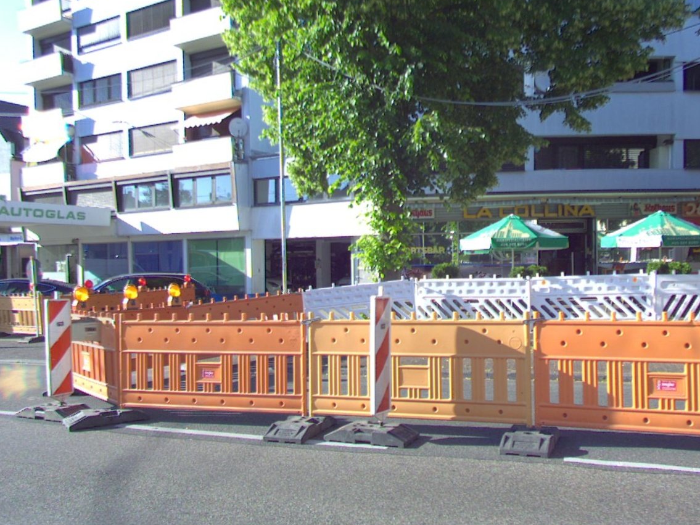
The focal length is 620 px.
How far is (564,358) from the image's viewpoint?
17.0 ft

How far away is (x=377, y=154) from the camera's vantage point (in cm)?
1058

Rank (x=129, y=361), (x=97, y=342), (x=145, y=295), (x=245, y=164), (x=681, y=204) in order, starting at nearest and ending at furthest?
(x=129, y=361)
(x=97, y=342)
(x=145, y=295)
(x=681, y=204)
(x=245, y=164)

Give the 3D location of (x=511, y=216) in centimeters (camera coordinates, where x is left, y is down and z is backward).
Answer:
(-480, -130, -1797)

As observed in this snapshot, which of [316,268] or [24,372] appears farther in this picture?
[316,268]

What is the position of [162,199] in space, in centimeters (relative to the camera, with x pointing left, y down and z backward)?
(931, -305, -3136)

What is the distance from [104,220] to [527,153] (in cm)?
2130

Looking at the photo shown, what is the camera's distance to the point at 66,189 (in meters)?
30.9

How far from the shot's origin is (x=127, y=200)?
29.7 meters

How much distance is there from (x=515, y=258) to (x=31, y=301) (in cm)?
1483

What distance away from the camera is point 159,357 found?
257 inches

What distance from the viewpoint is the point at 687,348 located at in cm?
482

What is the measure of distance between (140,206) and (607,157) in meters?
21.2

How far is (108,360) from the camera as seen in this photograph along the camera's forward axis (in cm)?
690

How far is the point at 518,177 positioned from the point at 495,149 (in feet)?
28.4

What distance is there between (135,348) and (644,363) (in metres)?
5.00

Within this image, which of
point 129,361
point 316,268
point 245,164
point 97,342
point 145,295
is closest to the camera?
point 129,361

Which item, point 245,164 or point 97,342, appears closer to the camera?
point 97,342

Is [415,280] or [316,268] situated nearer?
[415,280]

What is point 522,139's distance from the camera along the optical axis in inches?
503

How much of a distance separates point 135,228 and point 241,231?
616 cm

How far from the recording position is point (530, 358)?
5.31 meters

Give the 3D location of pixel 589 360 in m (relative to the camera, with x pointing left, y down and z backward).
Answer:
(-2.04, 0.81, -5.10)
